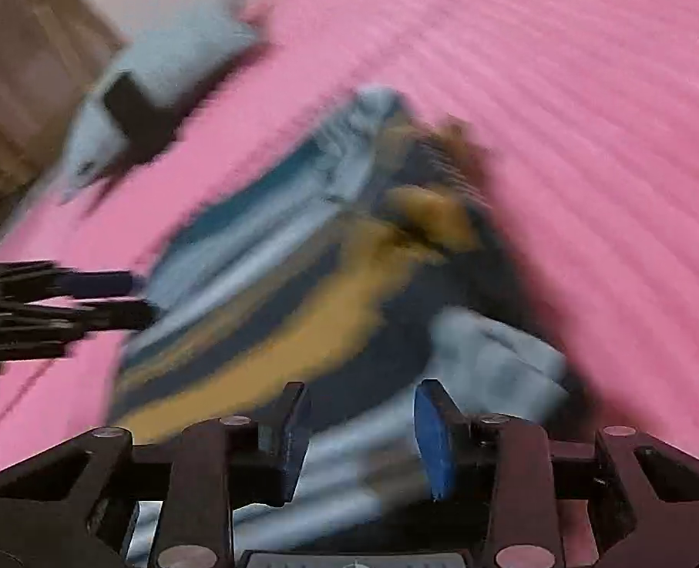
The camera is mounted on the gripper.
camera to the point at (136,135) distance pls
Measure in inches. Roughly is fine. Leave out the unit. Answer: 34
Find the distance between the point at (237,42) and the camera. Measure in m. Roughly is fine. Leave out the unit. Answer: 0.85
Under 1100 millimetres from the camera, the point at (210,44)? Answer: yes
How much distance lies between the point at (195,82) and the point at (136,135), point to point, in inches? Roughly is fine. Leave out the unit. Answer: 5
